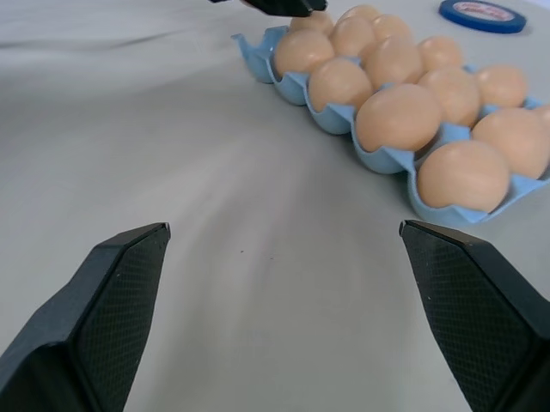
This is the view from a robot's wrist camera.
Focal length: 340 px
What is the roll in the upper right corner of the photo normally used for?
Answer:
It appears to be a roll of adhesive tape, which is normally used for sticking or sealing things.
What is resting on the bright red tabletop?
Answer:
The tabletop is pale grey or white, not red; eggs in a tray rest on it.
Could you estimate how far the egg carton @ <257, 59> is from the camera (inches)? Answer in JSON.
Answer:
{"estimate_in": 9.7}
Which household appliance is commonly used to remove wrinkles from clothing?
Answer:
An iron.
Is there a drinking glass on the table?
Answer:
No, there is no drinking glass in view.
